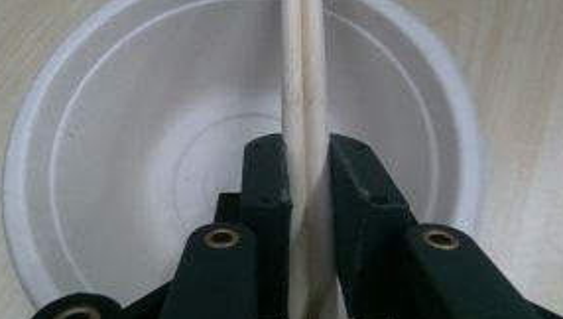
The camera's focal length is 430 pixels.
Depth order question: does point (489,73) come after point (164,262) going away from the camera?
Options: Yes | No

Yes

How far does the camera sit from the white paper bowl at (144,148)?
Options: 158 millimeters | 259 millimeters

158 millimeters

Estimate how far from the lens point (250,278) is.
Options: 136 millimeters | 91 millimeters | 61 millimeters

61 millimeters

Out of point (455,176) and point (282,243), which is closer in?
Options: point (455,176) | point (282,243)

point (282,243)

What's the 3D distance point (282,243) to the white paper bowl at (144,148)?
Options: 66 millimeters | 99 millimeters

99 millimeters

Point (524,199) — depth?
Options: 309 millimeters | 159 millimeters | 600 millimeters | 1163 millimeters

159 millimeters

